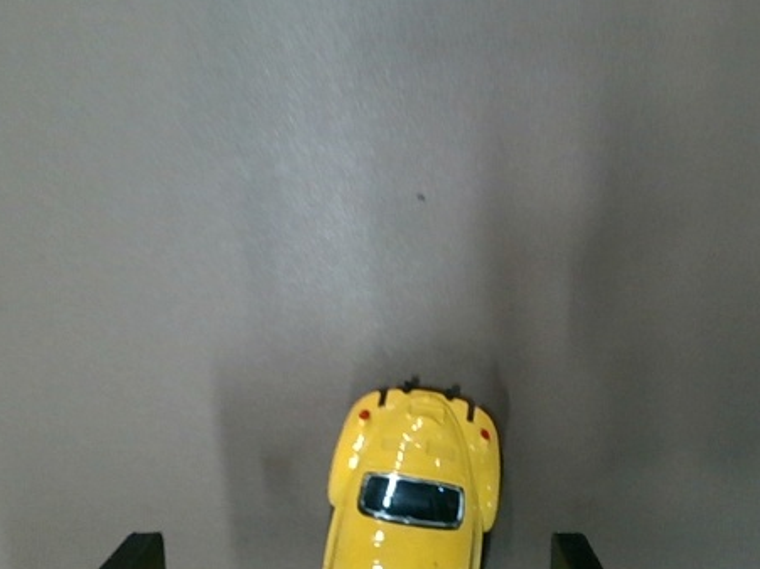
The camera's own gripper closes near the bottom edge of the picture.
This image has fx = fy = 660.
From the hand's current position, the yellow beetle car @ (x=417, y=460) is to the right.
